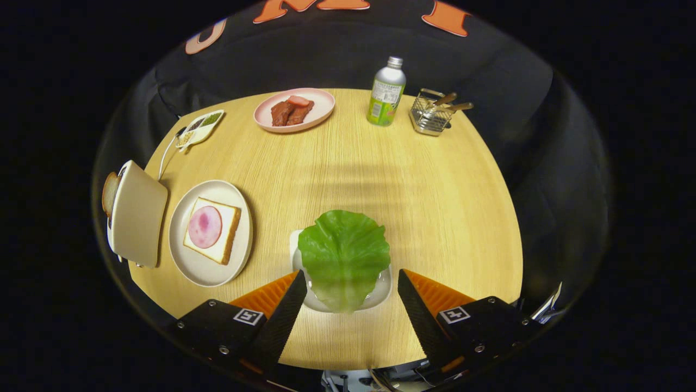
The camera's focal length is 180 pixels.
Question: Give the pixel coordinates of a green-labelled bottle. If it isn't there, say 'NOT_FOUND'.
Answer: (386, 92)

Question: At which pixel can you see a round wooden table, and how far away, in centimeters? If it isn't there, say 'NOT_FOUND'.
Answer: (435, 207), 29.3 centimeters

Question: What's the camera depth reading for pixel (237, 285)?
Answer: Approx. 21.0 centimeters.

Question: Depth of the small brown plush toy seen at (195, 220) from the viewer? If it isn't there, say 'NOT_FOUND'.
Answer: NOT_FOUND

Question: Depth reading at the small white tray seen at (383, 289)? If it isn't there, say 'NOT_FOUND'.
Answer: Approx. 22.5 centimeters.

